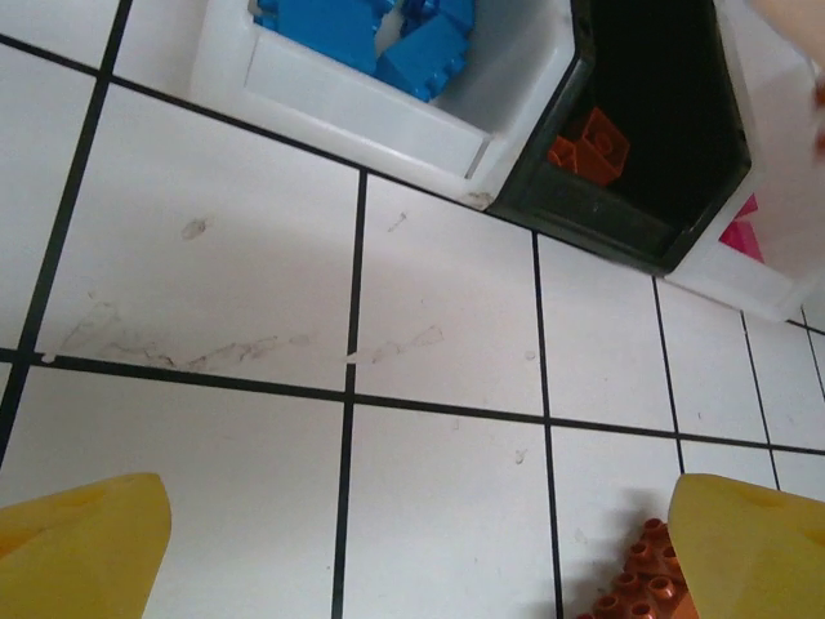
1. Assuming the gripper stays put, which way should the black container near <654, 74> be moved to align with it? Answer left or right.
left
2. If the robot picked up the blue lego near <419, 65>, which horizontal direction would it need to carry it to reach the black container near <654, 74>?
right
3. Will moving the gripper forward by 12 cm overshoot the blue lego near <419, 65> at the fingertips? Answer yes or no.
no
